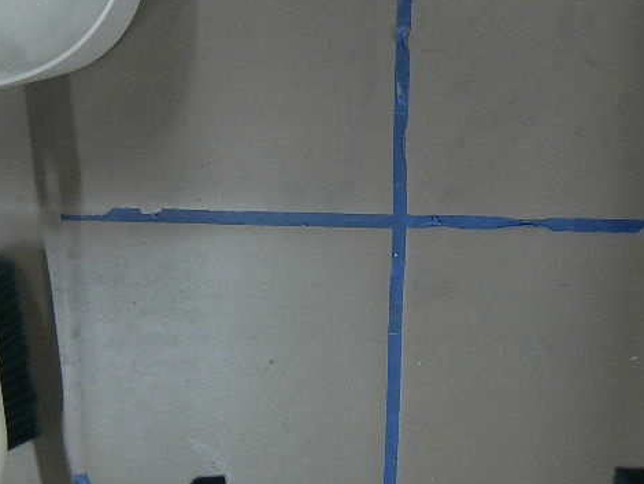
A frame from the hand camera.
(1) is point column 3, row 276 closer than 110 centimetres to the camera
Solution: Yep.
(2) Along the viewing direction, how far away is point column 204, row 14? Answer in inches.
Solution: Depth: 17.8 inches.
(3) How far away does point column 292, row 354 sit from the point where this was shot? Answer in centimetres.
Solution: Approximately 48.2 centimetres.
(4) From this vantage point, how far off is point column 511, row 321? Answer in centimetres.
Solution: Estimated at 46.1 centimetres.
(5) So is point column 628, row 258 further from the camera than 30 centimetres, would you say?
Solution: Yep.
